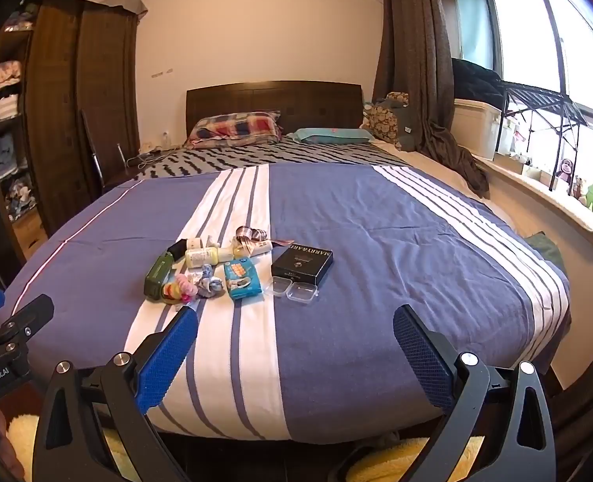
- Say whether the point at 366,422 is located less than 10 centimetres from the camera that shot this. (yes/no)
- No
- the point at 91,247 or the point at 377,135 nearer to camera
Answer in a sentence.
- The point at 91,247 sits closer.
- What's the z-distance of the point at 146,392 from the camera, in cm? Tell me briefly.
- Looks like 5.4 centimetres.
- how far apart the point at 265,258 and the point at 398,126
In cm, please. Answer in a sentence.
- My estimate is 153.8 centimetres.
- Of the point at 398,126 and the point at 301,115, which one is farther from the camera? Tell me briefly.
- Farther: the point at 301,115
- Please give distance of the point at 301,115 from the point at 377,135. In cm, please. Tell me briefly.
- 61.9 centimetres or so.
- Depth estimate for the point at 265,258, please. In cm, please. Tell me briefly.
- Around 40.0 centimetres.
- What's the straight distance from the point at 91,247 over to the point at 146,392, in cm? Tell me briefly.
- Looks like 58.5 centimetres.
